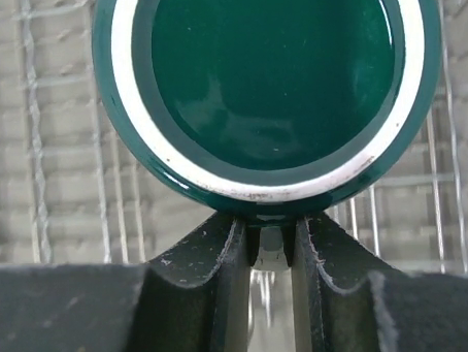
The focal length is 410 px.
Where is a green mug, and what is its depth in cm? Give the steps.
Position in the image: (266, 22)
Edge pixels: (93, 52), (439, 52)
Apparent size = 439 - 93 = 346 px
Physical size ~ 7.7 cm
Depth = focal length * physical size / apparent size = 410 * 7.7 / 346 = 9.1 cm
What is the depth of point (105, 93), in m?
0.089
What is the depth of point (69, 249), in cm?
33.9
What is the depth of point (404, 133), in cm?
9.1
